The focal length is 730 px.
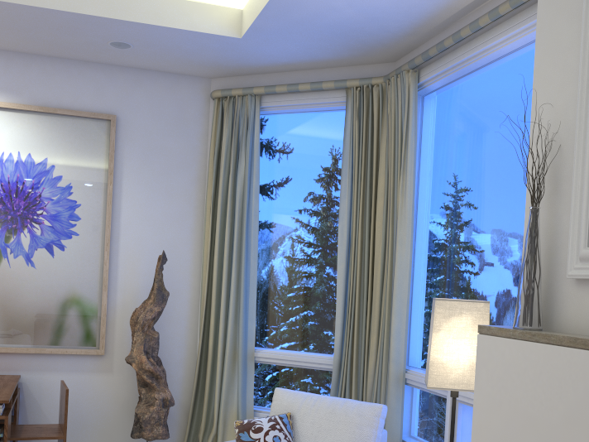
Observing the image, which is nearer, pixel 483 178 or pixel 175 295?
pixel 483 178

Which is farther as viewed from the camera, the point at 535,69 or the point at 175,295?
the point at 175,295

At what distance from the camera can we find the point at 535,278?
204 cm

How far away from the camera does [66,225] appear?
4.43m

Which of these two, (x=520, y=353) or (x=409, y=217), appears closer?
(x=520, y=353)

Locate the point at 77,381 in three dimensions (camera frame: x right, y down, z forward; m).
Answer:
(-1.32, 0.98, 4.38)

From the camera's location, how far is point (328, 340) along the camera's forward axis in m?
4.30

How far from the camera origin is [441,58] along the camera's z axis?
144 inches

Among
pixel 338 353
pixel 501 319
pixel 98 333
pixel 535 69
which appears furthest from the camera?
pixel 98 333

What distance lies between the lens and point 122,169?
14.9 ft

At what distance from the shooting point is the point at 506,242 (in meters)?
3.12

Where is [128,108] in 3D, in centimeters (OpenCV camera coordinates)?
(-102, -68, 459)

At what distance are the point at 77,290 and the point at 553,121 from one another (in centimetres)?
314

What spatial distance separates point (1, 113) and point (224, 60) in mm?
1342

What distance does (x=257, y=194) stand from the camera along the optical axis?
14.8ft

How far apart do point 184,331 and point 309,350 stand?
2.73ft

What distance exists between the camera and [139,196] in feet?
15.0

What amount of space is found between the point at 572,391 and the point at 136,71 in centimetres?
355

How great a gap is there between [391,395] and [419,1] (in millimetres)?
1902

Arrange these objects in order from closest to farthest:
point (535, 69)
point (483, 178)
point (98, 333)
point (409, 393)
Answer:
point (535, 69) < point (483, 178) < point (409, 393) < point (98, 333)

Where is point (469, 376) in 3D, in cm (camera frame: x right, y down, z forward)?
(61, 54, 251)

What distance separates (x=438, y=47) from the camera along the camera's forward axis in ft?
11.6

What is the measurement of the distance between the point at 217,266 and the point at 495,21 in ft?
7.20
